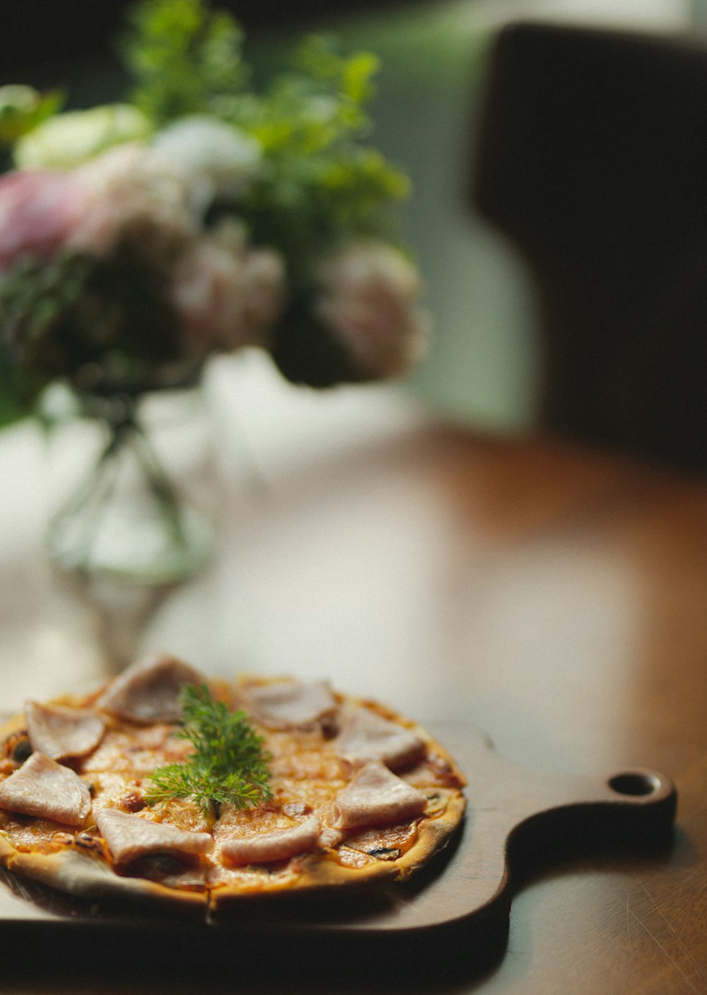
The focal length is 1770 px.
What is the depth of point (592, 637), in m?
1.02
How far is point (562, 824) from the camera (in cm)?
82.8
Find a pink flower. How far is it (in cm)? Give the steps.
Position in the image: (373, 306)
Endpoints: (347, 244), (401, 372)
Size in pixels = sqrt((401 - 347)**2 + (372 - 244)**2) = 139 px
Actual size ~ 8.0 cm
Depth = focal length * actual size / size in pixels = 1770 * 8.0 / 139 = 101.9 cm
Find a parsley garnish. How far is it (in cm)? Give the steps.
Position in the image: (214, 757)
Endpoints: (206, 685), (215, 813)
Size in pixels = sqrt((215 - 206)**2 + (813 - 685)**2) = 128 px
Actual size ~ 5.9 cm
Depth = focal length * actual size / size in pixels = 1770 * 5.9 / 128 = 81.6 cm
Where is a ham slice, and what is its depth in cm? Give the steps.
Position in the image: (147, 837)
Endpoints: (98, 829), (211, 848)
Size in pixels = sqrt((211 - 98)**2 + (848 - 829)**2) = 115 px
Actual size ~ 4.9 cm
Depth = focal length * actual size / size in pixels = 1770 * 4.9 / 115 = 75.4 cm
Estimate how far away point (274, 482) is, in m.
1.22
